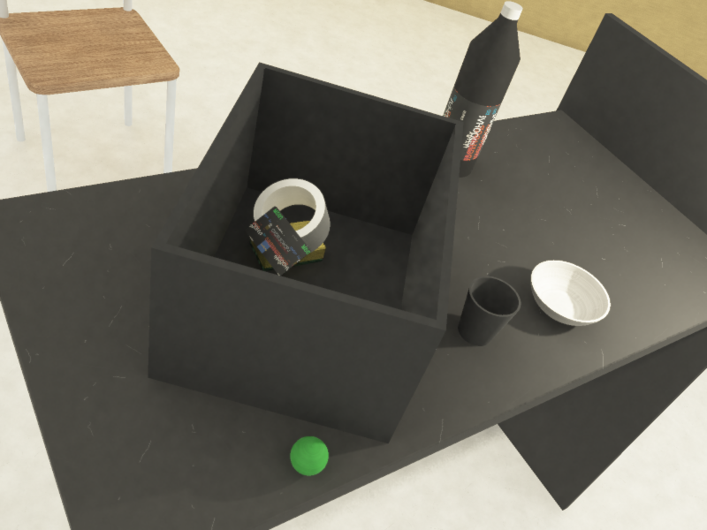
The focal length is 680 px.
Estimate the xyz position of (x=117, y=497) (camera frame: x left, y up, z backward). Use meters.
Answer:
(0.245, -0.242, -0.702)

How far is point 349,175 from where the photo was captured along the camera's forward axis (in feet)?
3.413

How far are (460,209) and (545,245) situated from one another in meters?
0.158

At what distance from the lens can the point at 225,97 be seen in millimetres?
2844

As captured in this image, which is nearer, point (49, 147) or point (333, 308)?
point (333, 308)

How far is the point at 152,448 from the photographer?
0.748 metres

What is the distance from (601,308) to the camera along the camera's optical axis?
1.042m

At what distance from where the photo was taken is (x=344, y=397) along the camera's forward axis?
30.40 inches

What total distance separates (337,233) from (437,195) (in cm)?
19.5

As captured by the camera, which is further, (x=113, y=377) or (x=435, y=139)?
(x=435, y=139)

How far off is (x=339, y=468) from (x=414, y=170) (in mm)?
456

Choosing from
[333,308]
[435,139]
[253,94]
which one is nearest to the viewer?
[333,308]

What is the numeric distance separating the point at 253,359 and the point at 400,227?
0.424m

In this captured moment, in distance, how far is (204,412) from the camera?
2.603ft

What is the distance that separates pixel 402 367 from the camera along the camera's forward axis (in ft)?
2.359

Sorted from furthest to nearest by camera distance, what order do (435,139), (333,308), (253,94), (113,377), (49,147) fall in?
(49,147) > (435,139) > (253,94) > (113,377) > (333,308)

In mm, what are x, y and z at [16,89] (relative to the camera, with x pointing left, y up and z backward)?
(1110, 578, -2226)

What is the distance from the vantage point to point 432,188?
3.304ft

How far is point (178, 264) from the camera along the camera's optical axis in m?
0.667

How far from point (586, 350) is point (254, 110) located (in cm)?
60.1

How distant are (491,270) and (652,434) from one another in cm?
132.4

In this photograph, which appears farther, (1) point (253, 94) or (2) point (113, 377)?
(1) point (253, 94)

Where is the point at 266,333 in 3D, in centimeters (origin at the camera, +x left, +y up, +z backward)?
(9.2, -7.3, -71.7)
